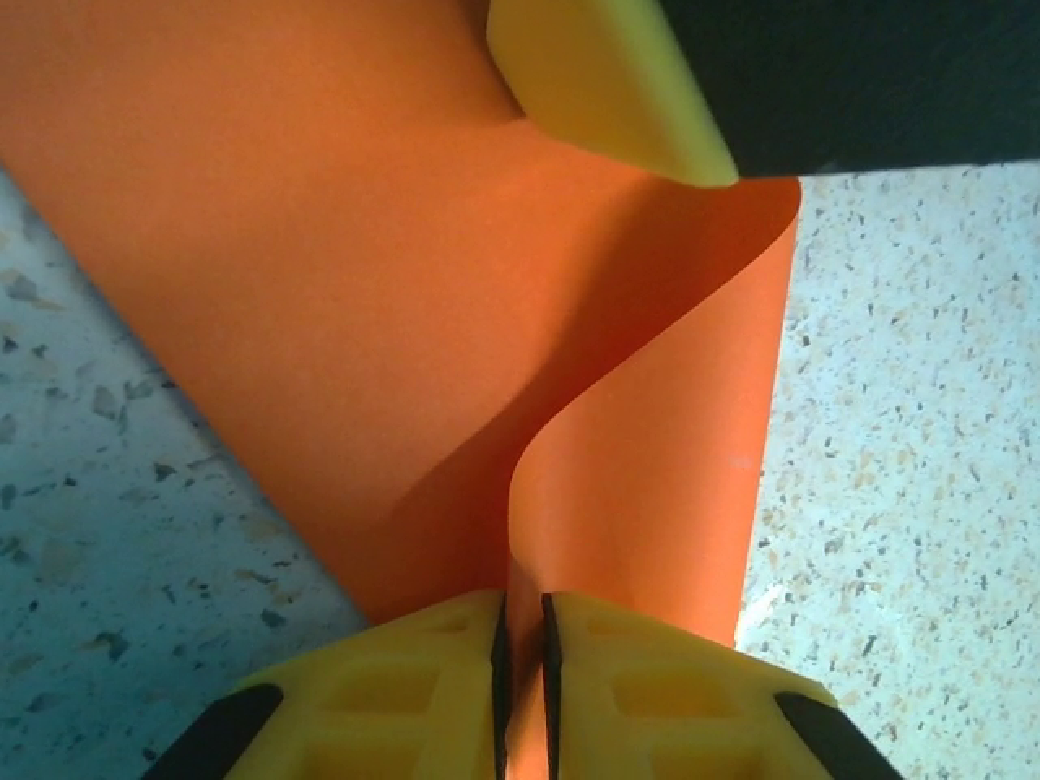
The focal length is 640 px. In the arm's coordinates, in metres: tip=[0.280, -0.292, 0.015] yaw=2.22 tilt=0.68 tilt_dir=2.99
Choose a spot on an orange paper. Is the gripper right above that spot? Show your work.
Orange paper: pixel (449, 324)
Spot straight below the gripper: (528, 621)
Error right in the image ~ -0.012 m
Error up in the image ~ 0.043 m
Image right, in the arm's axes = (cos(yaw), sin(yaw)) = (cos(2.22), sin(2.22)) = (-0.605, 0.797)
Image up, in the arm's axes = (-sin(yaw), cos(yaw)) = (-0.797, -0.605)
Move = error right * image right + error up * image up = -0.012 * (-0.605, 0.797) + 0.043 * (-0.797, -0.605) = (-0.027, -0.036) m
Target = tip + move = (0.280, -0.292) + (-0.027, -0.036) = (0.253, -0.328) m
Length of the move = sqrt((-0.027)**2 + (-0.036)**2) = 0.045 m
Lined up (within 0.02 m)? 0.045 >= 0.02, so no
